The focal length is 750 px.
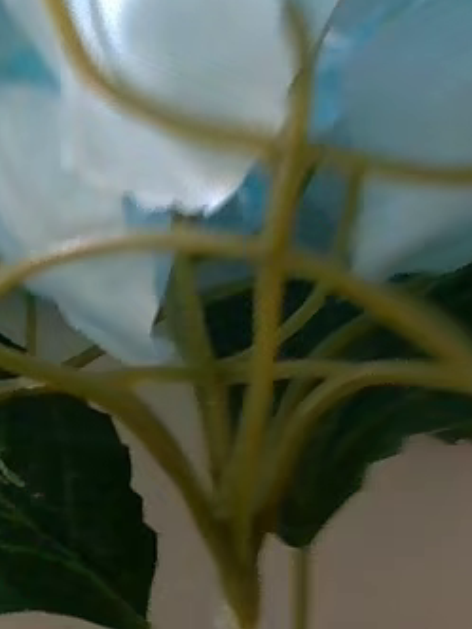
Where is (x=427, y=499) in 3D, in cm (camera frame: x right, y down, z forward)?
(3.3, 3.2, 12.5)

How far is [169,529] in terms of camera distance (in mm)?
126

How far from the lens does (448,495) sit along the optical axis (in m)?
0.125

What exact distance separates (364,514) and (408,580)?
1.3 centimetres

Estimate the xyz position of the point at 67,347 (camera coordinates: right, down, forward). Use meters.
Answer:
(-0.028, 0.006, 0.126)

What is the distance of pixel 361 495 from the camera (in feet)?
0.411

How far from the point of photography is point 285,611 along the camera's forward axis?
0.402 feet

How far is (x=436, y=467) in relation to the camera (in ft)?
0.414

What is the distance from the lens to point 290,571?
4.87 inches

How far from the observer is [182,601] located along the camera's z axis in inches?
4.84

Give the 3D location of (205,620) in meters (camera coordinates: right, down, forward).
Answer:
(-0.005, 0.052, 0.123)

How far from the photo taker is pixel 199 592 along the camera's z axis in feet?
0.406

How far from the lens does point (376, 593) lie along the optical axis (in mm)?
123
